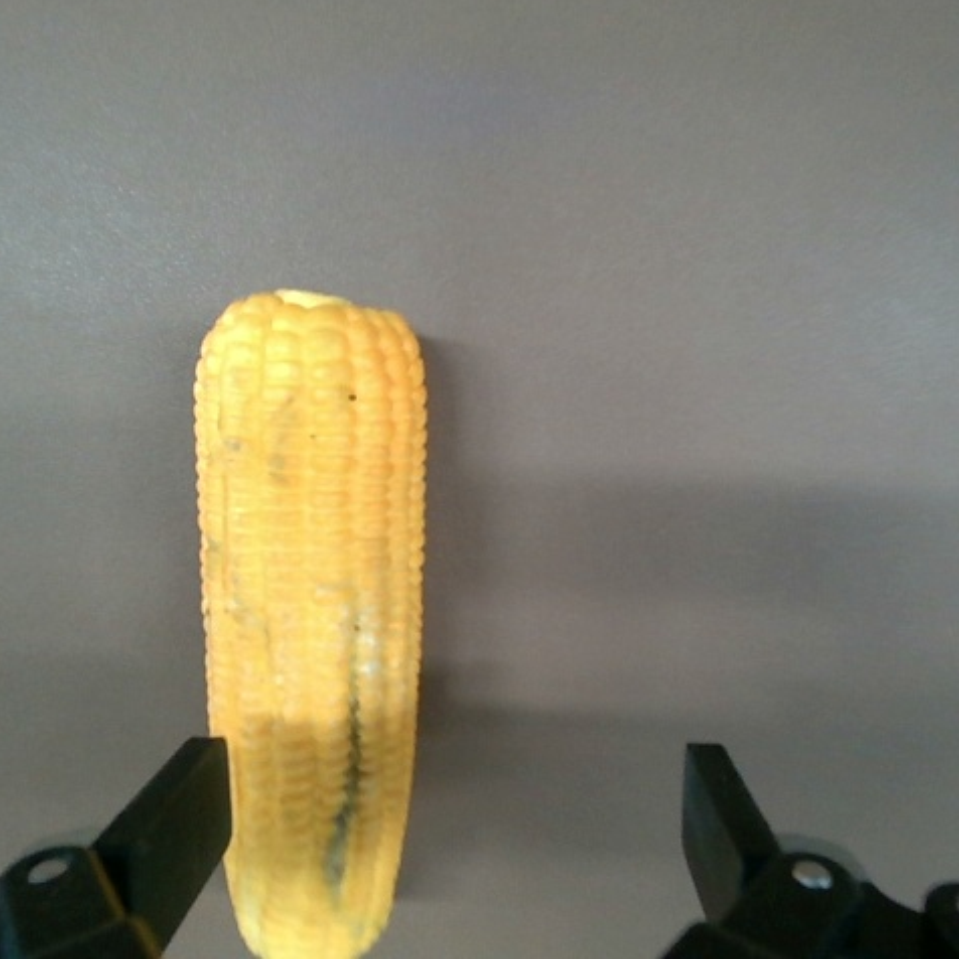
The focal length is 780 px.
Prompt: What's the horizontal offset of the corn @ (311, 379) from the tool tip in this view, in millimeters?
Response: Roughly 28 millimeters to the left.

